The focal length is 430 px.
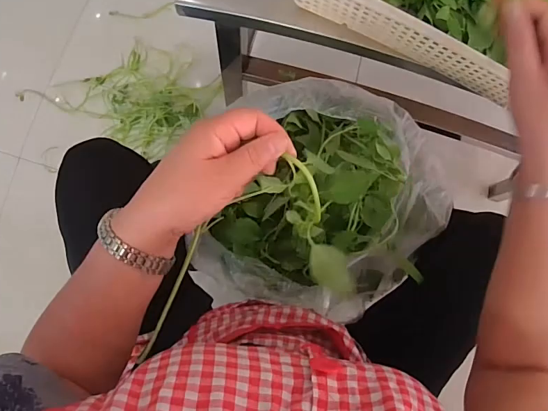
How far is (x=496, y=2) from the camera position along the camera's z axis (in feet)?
0.759

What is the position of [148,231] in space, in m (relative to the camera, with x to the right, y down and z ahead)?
(-0.091, 0.019, 0.304)

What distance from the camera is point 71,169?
0.495 meters

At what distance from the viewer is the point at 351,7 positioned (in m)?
0.404

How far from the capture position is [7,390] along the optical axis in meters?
0.223

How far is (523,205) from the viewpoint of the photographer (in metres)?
0.286

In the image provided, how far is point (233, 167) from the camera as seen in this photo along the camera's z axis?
0.305 meters

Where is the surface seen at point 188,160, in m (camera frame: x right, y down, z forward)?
(-0.061, -0.032, 0.300)

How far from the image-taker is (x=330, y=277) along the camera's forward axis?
375mm

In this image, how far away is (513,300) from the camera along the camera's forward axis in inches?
11.69

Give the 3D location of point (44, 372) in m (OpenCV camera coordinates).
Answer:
(-0.167, 0.125, 0.265)

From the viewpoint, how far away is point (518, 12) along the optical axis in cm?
22.5
